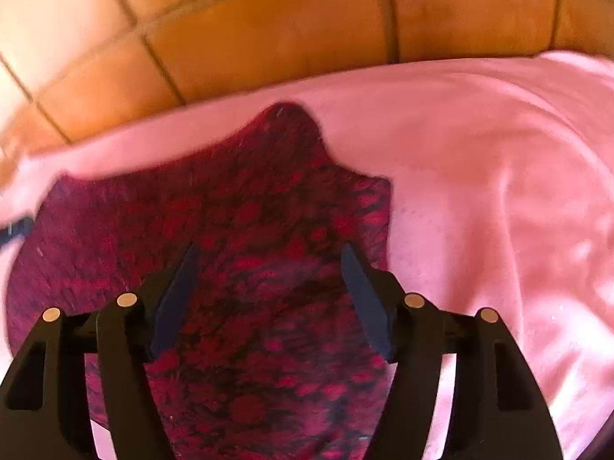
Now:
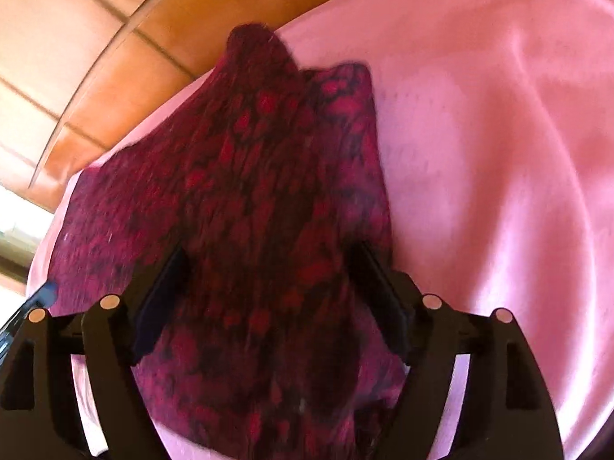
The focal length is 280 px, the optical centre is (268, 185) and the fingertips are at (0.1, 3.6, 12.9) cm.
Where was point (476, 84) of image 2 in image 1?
[467, 214]
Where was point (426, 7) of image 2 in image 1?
[438, 120]
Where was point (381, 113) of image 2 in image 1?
[392, 222]
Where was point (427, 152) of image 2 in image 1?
[421, 262]
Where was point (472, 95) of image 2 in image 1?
[461, 223]
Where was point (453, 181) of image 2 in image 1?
[436, 288]
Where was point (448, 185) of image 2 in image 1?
[432, 291]
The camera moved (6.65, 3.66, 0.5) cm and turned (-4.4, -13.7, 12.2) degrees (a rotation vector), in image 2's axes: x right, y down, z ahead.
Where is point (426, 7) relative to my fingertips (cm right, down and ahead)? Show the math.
Match in image 1: (438, 120)
Lens distortion: too large to triangulate
Depth ≈ 18.4 cm
Right of the camera ≈ 14.2 cm
Down from the camera ≈ -16.1 cm
Offset = (right, down, depth) − fingertips = (14.2, -16.1, 18.4) − (0.1, 3.6, 12.9) = (14.1, -19.7, 5.5) cm
Would the fingertips close on that exact spot? no
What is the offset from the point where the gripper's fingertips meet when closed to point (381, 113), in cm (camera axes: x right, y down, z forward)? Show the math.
Match in image 1: (392, 222)
Lens distortion: small
Corrected for the turn = (392, 222) rotated by (4.4, 13.7, -12.2) degrees = (486, 166)
Disparity in x = 486 − 381 = 105 px
Pixels from centre = 486 − 268 = 218 px
Depth = (focal length × move right − pixels from centre × move ahead) / disparity = (280 × 6.65 − 218 × 0.5) / 105 = (1862 − 109) / 105 = 1753 / 105 = 16.7 cm
Right of the camera ≈ 7.3 cm
Down from the camera ≈ -4.7 cm
Offset = (right, down, depth) − fingertips = (7.3, -4.7, 16.7) − (0.1, 3.6, 12.9) = (7.2, -8.3, 3.8) cm
Would the fingertips close on that exact spot? no
